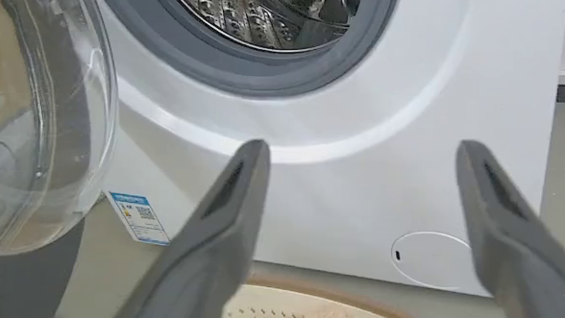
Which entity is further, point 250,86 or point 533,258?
point 250,86

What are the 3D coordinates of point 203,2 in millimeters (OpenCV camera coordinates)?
(-125, -251, 766)

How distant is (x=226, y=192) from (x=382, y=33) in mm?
373

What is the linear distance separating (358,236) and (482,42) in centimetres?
30.8

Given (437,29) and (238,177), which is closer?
(238,177)

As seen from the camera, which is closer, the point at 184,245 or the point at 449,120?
the point at 184,245

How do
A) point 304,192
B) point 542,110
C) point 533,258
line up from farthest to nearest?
1. point 304,192
2. point 542,110
3. point 533,258

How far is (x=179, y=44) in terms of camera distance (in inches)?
21.89

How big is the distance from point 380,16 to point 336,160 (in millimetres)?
176

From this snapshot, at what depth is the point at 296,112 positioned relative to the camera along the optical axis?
532 mm

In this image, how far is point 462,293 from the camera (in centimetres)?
63.1

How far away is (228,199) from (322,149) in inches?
17.64

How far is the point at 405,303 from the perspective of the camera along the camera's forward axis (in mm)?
641

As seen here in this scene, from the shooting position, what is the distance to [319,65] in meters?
0.480

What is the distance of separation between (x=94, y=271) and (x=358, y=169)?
536mm

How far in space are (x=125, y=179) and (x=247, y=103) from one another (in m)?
0.258

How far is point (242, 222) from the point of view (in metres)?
0.092

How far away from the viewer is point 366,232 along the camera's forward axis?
1.942 feet

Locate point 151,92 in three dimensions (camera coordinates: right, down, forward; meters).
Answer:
(-0.158, -0.082, 0.603)

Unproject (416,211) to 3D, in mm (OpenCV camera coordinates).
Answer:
(155, 61, 535)

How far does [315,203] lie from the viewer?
0.593 m

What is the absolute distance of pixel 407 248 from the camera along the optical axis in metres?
0.581

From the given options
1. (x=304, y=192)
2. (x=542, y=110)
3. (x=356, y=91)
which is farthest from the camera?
(x=304, y=192)
